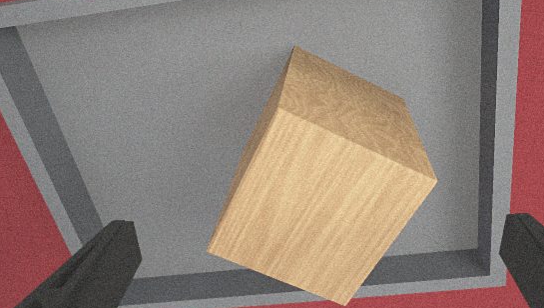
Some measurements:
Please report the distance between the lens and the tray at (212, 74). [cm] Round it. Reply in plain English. The camera is 17 centimeters from the tray at (212, 74).
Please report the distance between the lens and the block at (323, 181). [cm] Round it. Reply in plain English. The camera is 12 centimeters from the block at (323, 181).
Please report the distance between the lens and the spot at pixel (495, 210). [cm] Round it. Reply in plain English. The camera is 17 centimeters from the spot at pixel (495, 210).
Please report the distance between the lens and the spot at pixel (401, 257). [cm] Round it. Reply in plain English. The camera is 21 centimeters from the spot at pixel (401, 257).
